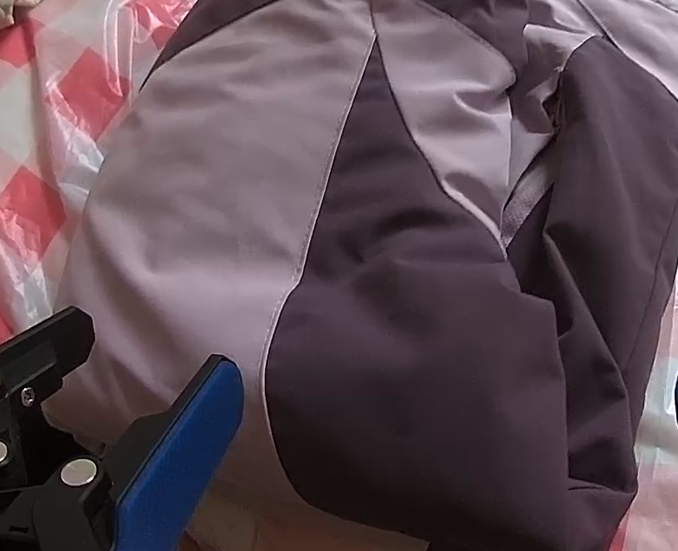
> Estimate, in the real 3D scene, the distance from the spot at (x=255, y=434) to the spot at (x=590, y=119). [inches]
6.8 in
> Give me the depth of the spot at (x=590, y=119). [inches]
7.6 in
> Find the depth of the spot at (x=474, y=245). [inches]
6.6 in
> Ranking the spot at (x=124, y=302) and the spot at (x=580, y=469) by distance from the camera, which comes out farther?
the spot at (x=124, y=302)
